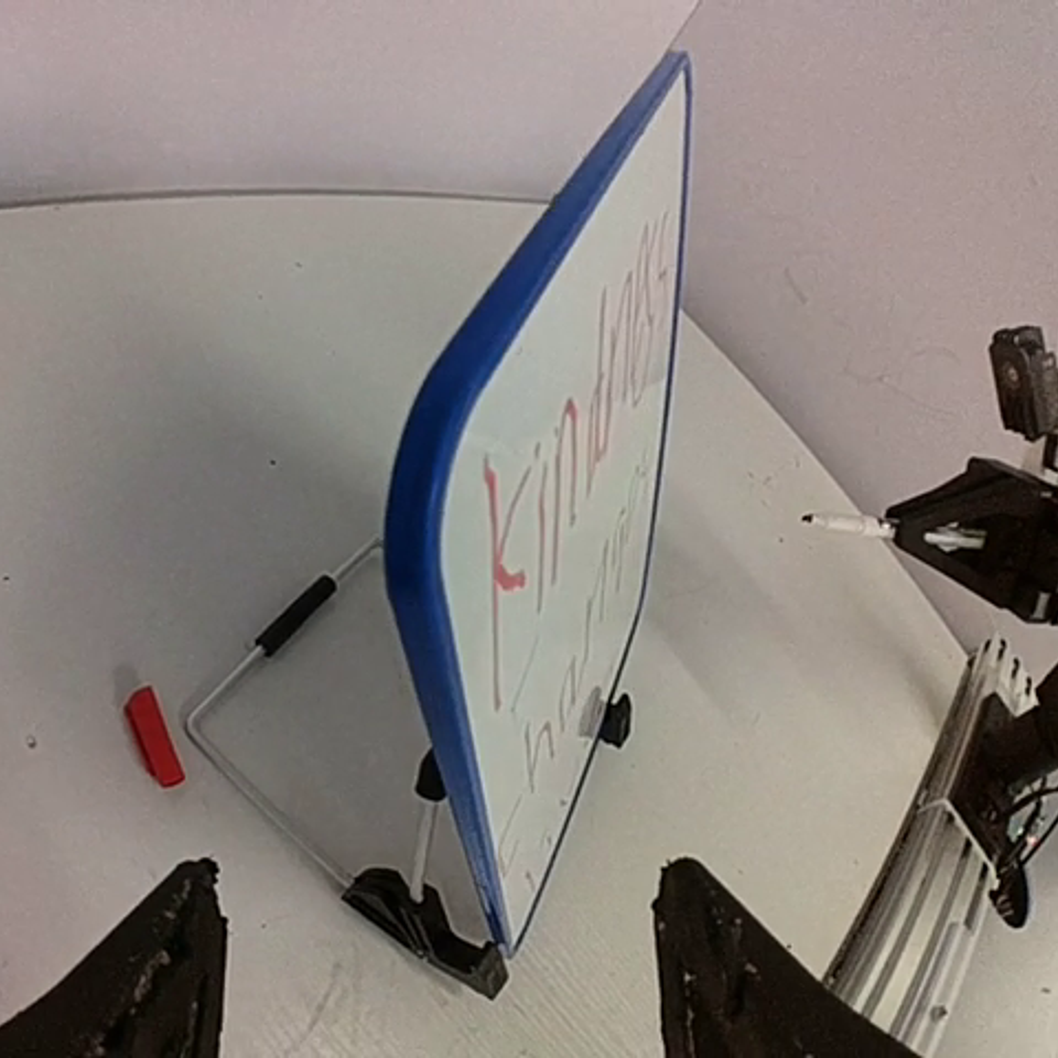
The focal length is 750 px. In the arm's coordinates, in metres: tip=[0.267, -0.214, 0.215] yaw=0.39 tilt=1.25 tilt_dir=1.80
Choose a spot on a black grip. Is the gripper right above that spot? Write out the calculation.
Black grip: at (287, 622)
Going straight down, the gripper lands at: (204, 1008)
Gap right in the picture ≈ 0.009 m
Gap up in the picture ≈ 0.176 m
Picture right, in the arm's axes = (cos(yaw), sin(yaw)) = (cos(0.39), sin(0.39)) = (0.925, 0.380)
Picture up, in the arm's axes = (-sin(yaw), cos(yaw)) = (-0.380, 0.925)
Move = gap right × picture right + gap up × picture up = 0.009 × (0.925, 0.380) + 0.176 × (-0.380, 0.925) = (-0.059, 0.166) m
New position = tip + move = (0.267, -0.214) + (-0.059, 0.166) = (0.208, -0.048) m
Length of the move = √((-0.059)² + 0.166²) = 0.176 m
Lined up (within 0.02 m)? 0.176 ≥ 0.02, so no
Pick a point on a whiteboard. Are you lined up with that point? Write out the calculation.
Whiteboard: at (483, 439)
Going straight down, the gripper lands at: (204, 1008)
Gap right in the picture ≈ -0.014 m (measured parallel to the ground, though from here the point appears right of the landing spot)
Gap up in the picture ≈ 0.044 m
Picture right, in the arm's axes = (cos(yaw), sin(yaw)) = (cos(0.39), sin(0.39)) = (0.925, 0.380)
Picture up, in the arm's axes = (-sin(yaw), cos(yaw)) = (-0.380, 0.925)
Move = gap right × picture right + gap up × picture up = -0.014 × (0.925, 0.380) + 0.044 × (-0.380, 0.925) = (-0.030, 0.035) m
New position = tip + move = (0.267, -0.214) + (-0.030, 0.035) = (0.237, -0.179) m
Length of the move = √((-0.030)² + 0.035²) = 0.046 m
Lined up (within 0.02 m)? 0.046 ≥ 0.02, so no
